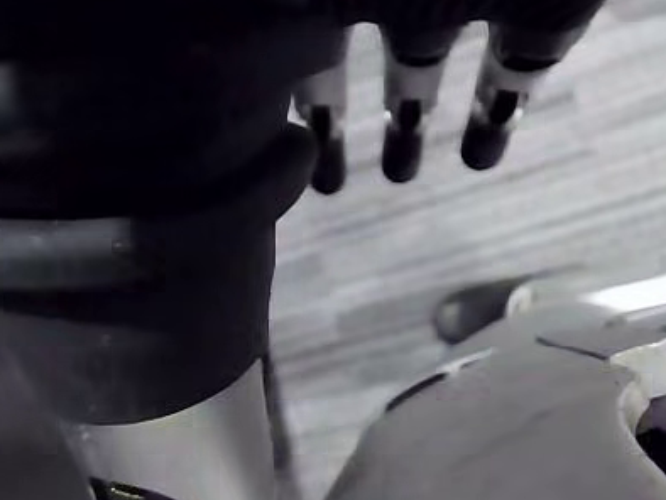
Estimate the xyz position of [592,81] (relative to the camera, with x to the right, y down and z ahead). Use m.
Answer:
(0.287, -0.186, 0.539)

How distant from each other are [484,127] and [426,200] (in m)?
0.426

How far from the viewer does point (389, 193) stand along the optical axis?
1.951ft

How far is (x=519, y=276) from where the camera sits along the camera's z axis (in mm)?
542

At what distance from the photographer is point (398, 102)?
5.78 inches

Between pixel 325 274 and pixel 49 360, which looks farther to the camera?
pixel 325 274

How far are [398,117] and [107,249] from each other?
11.5 cm

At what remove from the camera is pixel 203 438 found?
7.9 cm

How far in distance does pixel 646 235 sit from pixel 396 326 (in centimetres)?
28.2

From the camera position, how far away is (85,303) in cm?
6.6

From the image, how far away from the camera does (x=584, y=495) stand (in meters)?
0.114

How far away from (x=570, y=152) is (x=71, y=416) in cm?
56.6

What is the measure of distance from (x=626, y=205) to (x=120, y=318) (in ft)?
1.857

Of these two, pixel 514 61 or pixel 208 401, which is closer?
pixel 208 401

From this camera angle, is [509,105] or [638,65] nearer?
[509,105]

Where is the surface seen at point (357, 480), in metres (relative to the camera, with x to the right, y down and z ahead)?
(0.006, 0.055, 0.124)

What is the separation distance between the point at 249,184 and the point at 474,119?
118mm

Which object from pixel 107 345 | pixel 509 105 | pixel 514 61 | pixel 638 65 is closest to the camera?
pixel 107 345

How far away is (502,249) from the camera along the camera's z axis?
0.549 m

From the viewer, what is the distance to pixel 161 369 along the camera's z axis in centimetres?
7.1

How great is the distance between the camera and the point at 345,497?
12.0cm

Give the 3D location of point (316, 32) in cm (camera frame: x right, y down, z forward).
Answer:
(-0.2, -2.5, 5.8)

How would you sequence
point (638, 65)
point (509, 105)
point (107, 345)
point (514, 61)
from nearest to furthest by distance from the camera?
1. point (107, 345)
2. point (514, 61)
3. point (509, 105)
4. point (638, 65)
